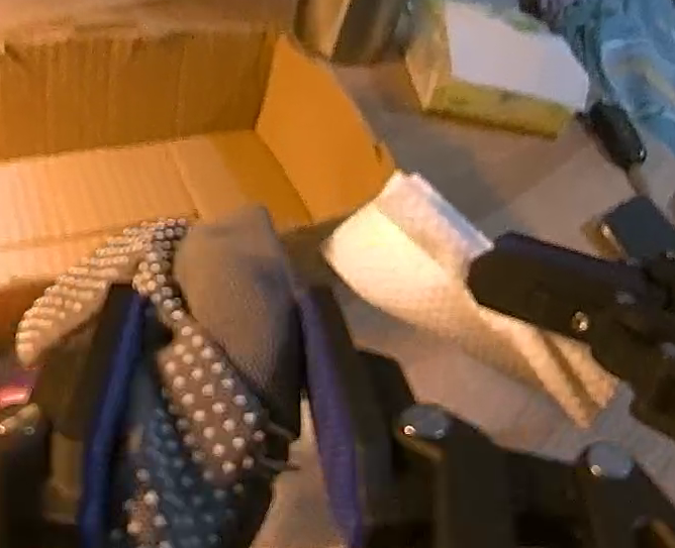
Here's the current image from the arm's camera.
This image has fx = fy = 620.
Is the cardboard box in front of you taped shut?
No, it's open at the top.
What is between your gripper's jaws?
A grey fabric item with light dots.
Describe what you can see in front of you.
An open cardboard box sits on a table at the left, with a folded, pale textured cloth or towel to its right. Dark gripper jaws with blue pads are in the foreground around a grey fabric item with light dots, and a second black mechanical part reaches in from the right. A white and yellow box and some light blue material are in the background.
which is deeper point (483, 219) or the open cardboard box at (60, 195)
Point (483, 219) is the more distant one.
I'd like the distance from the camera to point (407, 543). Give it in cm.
Looks like 7.7 cm.
